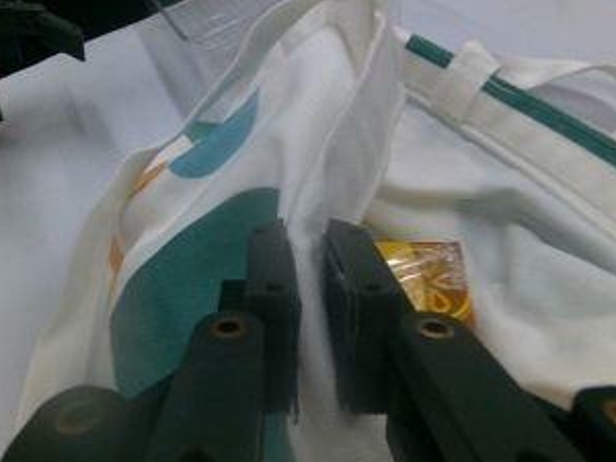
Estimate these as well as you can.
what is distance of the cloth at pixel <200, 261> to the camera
15.0 cm
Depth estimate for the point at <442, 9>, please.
37.5 cm
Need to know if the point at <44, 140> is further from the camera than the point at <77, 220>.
yes
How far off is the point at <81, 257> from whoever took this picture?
25.1 cm
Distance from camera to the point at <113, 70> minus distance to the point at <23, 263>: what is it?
13.5 cm
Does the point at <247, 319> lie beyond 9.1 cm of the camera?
no
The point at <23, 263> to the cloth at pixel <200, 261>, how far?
19.9 cm
